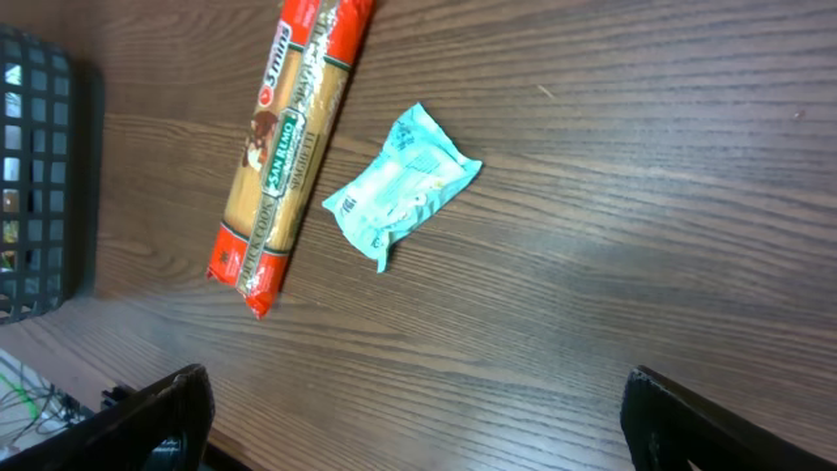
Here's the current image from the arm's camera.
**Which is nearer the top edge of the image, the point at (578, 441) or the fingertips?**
The fingertips

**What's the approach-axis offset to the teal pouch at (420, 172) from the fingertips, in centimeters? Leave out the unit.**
24.6

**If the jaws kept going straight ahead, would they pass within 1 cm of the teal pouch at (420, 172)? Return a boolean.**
False

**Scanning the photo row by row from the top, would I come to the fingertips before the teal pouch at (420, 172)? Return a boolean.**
False

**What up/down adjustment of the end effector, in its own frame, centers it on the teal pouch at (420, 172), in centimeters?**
2.2 down

